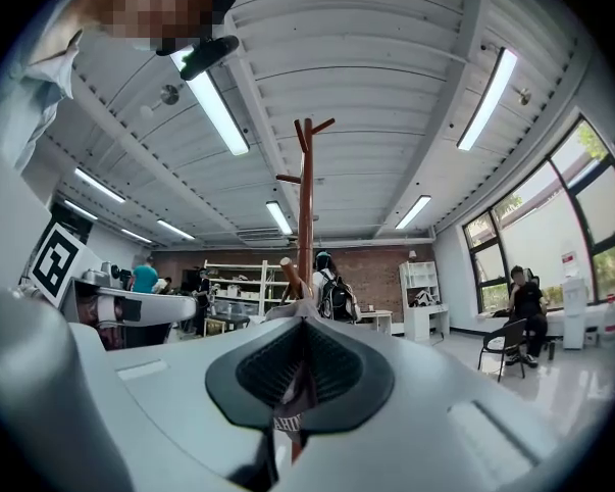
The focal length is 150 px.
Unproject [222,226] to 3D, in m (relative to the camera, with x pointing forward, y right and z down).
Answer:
(3.510, -2.095, -0.490)

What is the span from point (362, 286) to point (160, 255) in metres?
7.152

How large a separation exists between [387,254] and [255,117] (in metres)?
4.111

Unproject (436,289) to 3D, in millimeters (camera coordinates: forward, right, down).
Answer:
(3310, 3361, 1141)

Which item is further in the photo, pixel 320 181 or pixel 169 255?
pixel 169 255

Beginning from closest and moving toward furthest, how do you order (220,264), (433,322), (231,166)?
(231,166) → (433,322) → (220,264)

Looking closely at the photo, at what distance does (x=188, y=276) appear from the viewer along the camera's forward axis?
4247 mm

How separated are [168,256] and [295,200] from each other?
17.668 feet

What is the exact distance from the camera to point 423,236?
374.8cm

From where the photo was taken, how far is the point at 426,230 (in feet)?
12.283

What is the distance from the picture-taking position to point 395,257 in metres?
3.892

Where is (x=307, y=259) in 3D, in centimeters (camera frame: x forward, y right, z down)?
(29.9, 0.0, 2.7)

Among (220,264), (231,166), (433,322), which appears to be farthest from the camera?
(220,264)

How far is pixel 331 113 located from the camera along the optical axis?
1313mm

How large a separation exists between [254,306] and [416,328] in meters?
3.936

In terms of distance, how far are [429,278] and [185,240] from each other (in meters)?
7.420

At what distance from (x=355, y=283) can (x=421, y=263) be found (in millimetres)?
1827

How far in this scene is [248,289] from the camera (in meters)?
3.930

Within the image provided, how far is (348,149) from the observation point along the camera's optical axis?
5.747 ft

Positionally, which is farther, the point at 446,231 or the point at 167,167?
the point at 446,231

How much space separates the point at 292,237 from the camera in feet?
12.897

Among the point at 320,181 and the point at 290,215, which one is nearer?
the point at 320,181

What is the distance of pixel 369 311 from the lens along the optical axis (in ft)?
11.506
